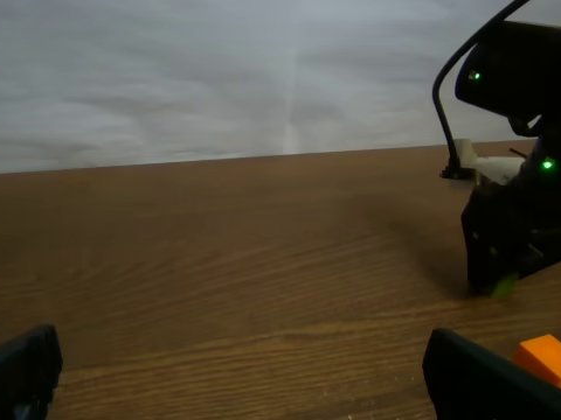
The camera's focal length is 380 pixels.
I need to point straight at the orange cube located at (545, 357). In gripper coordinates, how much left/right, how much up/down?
right: 7.0 inches, down: 4.1 inches
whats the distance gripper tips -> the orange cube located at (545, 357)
9.1 inches
